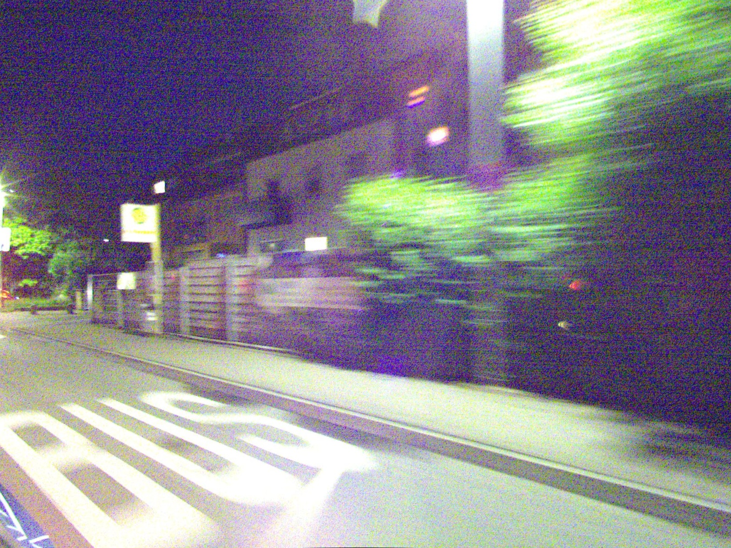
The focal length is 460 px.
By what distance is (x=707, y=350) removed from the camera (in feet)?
14.5

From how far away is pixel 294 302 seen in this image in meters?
8.55

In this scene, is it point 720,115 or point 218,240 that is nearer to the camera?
point 720,115

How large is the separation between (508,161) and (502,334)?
2.10m

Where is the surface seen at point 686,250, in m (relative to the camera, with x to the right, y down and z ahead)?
(3.17, -0.22, 4.51)

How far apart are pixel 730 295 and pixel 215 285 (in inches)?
366

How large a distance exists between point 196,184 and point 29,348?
67.5ft

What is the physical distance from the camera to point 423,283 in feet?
21.1

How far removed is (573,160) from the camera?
5.70 meters

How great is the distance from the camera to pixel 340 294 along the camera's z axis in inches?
306

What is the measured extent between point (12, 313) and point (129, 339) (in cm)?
1731

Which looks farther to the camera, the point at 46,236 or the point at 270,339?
the point at 46,236

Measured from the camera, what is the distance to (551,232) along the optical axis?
5.45 metres

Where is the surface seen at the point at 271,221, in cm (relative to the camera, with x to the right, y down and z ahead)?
(-420, -228, 2040)

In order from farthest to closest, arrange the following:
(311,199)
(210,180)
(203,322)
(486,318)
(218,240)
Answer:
(210,180), (218,240), (311,199), (203,322), (486,318)

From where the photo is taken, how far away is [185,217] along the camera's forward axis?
30.4 meters

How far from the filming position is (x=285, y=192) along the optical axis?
21063mm

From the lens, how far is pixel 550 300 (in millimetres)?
5406

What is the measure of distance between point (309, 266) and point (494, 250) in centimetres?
366

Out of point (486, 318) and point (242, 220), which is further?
point (242, 220)

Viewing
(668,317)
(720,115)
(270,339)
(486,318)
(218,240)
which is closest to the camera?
(720,115)

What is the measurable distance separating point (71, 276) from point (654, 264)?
29.1 meters

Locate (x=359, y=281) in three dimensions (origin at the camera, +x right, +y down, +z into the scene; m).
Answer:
(-0.10, 0.11, 7.42)
